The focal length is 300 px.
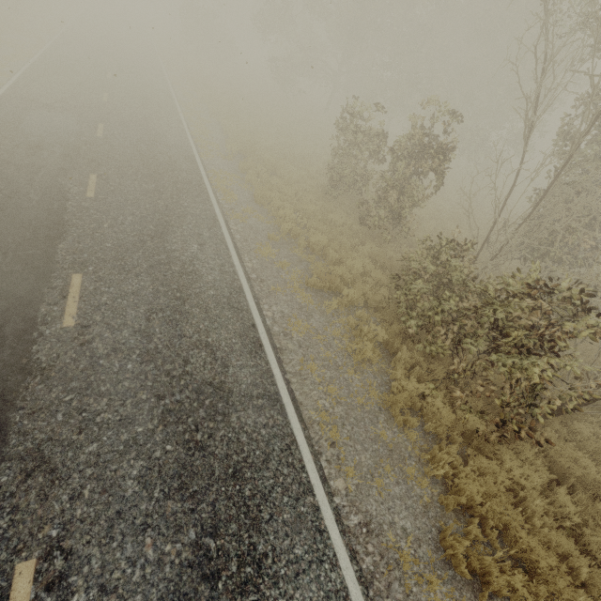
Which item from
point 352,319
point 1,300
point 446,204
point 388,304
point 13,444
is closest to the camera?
point 13,444

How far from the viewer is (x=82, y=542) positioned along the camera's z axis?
356 centimetres

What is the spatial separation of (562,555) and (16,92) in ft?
74.6

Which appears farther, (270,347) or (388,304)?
(388,304)

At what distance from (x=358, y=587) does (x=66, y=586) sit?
352 cm

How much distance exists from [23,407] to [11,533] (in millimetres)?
1639

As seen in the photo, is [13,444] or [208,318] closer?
[13,444]

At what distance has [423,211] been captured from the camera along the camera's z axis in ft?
50.7

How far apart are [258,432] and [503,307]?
5070 mm

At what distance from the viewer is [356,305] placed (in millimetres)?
8781

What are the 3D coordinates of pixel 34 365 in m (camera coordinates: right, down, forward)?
(-4.30, 1.05, 4.85)

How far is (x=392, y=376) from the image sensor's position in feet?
23.2

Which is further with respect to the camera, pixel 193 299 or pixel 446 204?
pixel 446 204

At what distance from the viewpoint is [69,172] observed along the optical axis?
9305mm

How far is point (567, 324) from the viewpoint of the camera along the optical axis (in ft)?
18.2

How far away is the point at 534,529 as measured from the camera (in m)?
5.49

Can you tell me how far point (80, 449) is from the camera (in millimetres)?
4211

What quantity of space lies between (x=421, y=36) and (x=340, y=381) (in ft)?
89.7

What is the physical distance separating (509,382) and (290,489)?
475 cm

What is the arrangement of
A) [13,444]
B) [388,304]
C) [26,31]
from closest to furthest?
[13,444]
[388,304]
[26,31]

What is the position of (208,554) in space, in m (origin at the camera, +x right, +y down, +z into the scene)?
(-1.17, 3.22, 3.81)
